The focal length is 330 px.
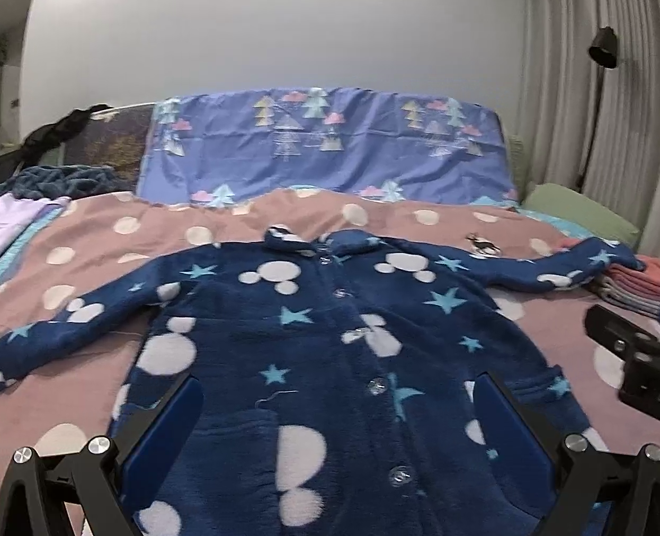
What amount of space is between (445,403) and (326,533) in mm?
149

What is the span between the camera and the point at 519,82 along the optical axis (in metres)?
1.34

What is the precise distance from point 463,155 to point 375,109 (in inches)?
15.76

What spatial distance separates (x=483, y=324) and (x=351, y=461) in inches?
9.00

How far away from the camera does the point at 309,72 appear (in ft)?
3.99

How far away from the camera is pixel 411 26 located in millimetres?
1179

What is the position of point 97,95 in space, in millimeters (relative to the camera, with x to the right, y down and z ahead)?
(-1104, -830, 1095)

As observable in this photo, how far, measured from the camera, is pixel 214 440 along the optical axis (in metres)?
0.21

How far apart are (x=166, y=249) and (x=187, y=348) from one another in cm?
45.0

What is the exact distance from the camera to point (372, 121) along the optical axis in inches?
46.26

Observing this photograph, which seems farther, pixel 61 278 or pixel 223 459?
pixel 61 278

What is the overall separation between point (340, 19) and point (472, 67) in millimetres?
677

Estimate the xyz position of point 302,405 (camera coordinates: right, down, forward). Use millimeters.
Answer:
(-23, 112, 251)

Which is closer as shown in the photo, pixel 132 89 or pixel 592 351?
pixel 592 351

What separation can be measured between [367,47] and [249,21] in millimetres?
536

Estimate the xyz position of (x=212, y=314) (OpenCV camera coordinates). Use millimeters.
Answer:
(-130, 51, 344)

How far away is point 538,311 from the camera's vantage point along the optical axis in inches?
15.29

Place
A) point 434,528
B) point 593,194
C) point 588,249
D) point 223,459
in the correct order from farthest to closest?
point 593,194, point 588,249, point 223,459, point 434,528

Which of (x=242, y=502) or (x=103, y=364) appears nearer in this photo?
(x=242, y=502)

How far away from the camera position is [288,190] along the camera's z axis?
0.90 metres

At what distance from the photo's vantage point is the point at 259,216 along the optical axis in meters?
0.84

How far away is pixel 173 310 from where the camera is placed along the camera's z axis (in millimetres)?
342

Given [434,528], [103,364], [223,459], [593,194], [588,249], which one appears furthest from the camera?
[593,194]
